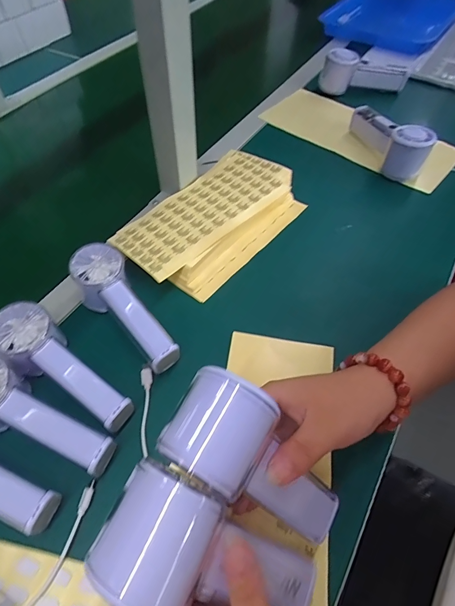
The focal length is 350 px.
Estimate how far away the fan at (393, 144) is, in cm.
54.1
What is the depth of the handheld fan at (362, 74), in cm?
65.3
